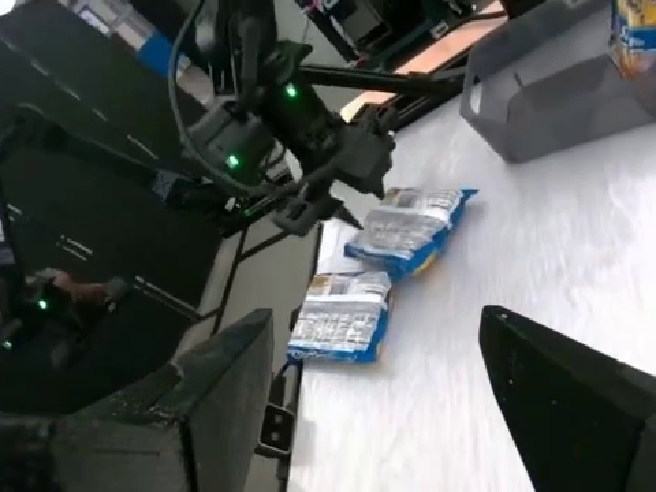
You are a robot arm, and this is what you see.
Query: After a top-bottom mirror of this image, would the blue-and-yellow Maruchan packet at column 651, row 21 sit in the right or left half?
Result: right
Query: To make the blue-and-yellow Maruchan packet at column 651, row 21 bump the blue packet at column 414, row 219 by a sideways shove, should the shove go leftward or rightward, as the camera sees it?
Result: leftward
